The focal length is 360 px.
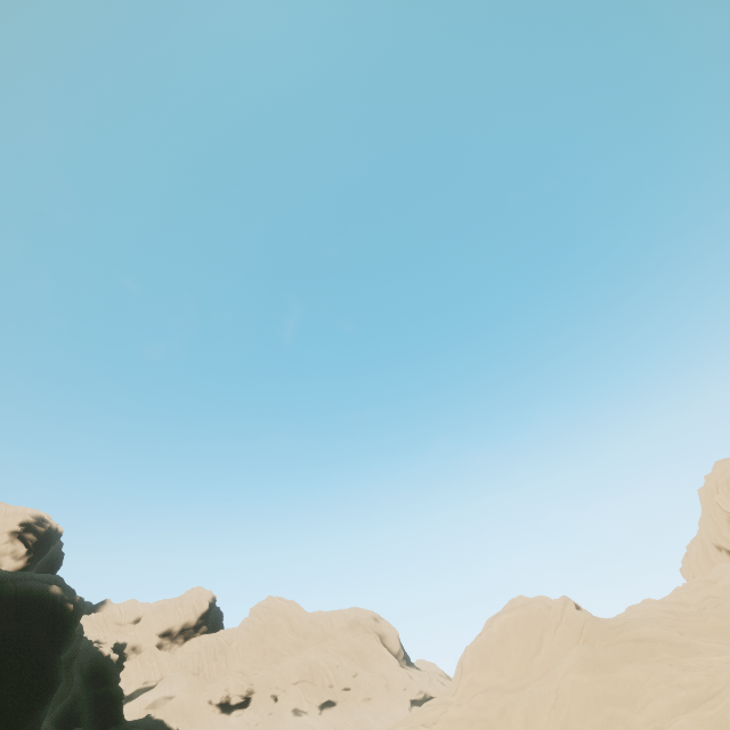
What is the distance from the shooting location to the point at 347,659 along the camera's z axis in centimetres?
6612

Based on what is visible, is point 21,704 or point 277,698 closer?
point 21,704

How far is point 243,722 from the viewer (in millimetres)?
61094

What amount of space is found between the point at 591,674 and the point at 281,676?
230ft

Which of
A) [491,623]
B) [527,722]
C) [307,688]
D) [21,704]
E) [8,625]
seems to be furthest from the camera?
[307,688]

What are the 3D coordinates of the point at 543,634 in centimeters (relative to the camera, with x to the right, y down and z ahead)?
(949, 1434, 1941)

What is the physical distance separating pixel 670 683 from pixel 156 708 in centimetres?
8349

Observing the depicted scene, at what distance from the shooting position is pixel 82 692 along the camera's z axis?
38.6m

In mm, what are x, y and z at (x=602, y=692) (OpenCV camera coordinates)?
(8531, 11764, 13094)

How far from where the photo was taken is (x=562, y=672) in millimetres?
15086

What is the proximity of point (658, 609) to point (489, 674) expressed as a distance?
31.9 ft

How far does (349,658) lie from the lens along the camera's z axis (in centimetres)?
6631

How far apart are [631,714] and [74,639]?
1657 inches

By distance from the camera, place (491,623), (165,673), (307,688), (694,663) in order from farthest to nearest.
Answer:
(165,673) → (307,688) → (491,623) → (694,663)

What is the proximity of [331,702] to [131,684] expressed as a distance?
1480 inches

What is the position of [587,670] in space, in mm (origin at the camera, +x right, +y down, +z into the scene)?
(8734, 11951, 14297)

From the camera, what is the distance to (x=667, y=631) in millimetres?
14719

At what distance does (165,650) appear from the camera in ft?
255

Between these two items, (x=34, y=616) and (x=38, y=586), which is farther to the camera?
(x=38, y=586)

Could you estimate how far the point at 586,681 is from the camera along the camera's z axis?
13.9 metres

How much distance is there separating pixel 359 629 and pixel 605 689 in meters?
72.0

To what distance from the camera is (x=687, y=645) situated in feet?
45.0

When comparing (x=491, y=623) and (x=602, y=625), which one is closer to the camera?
(x=602, y=625)
